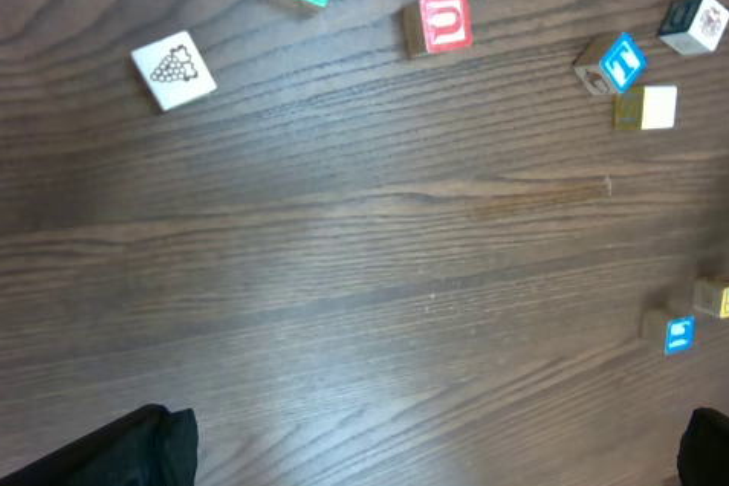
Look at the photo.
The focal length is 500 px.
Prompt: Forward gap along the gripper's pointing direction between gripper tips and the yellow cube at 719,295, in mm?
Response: Approximately 315 millimetres

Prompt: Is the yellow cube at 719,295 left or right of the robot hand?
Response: Right

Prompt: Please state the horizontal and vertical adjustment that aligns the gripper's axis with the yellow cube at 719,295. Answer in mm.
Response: Right 273 millimetres / down 153 millimetres

